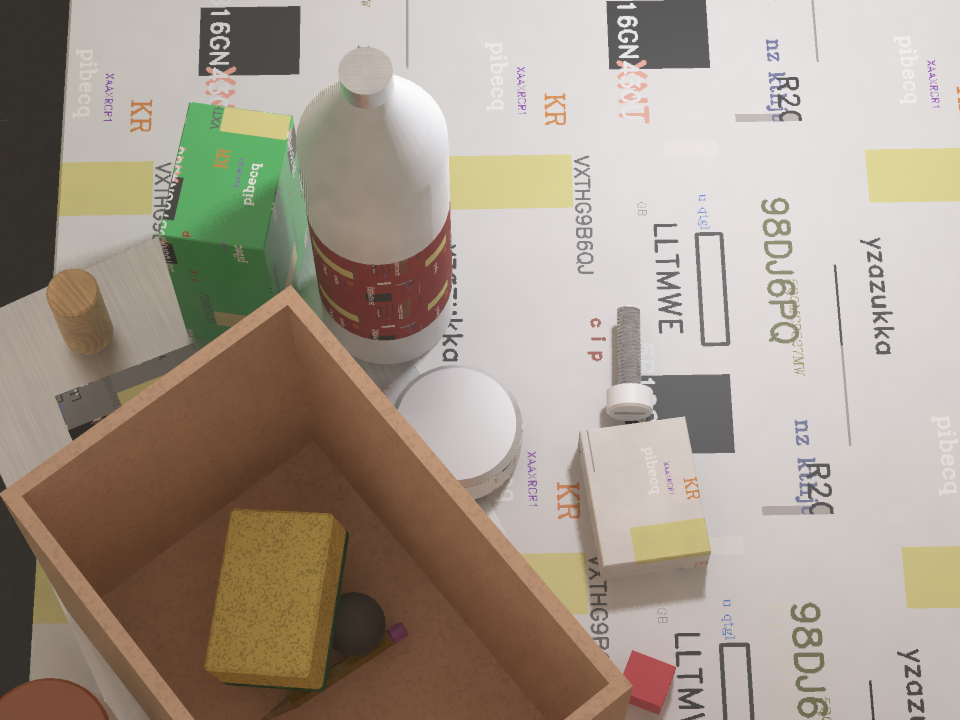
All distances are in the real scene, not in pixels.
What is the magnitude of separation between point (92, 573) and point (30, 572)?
95.1 cm

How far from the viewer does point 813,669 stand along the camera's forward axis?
1455 millimetres

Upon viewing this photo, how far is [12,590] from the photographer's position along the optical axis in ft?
7.679

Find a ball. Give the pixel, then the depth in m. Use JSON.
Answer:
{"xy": [358, 624], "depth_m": 1.417}

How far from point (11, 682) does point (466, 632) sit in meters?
0.972

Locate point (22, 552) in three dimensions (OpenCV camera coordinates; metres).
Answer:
(-0.466, 0.196, 2.356)

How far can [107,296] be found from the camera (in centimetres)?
155.3

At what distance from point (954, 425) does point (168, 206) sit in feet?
1.742

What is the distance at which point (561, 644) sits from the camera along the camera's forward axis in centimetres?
126.4

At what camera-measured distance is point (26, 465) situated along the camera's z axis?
4.943 ft

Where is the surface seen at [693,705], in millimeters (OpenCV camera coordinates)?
(133, 216, 1446)

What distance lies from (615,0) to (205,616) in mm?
529

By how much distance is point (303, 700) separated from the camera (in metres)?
1.435

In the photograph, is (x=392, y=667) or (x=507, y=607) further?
(x=392, y=667)

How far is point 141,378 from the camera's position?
145.4cm

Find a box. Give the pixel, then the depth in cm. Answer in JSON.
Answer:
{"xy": [643, 498], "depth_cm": 146.9}

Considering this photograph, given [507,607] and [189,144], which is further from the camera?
[189,144]

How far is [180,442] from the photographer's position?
1.359 meters
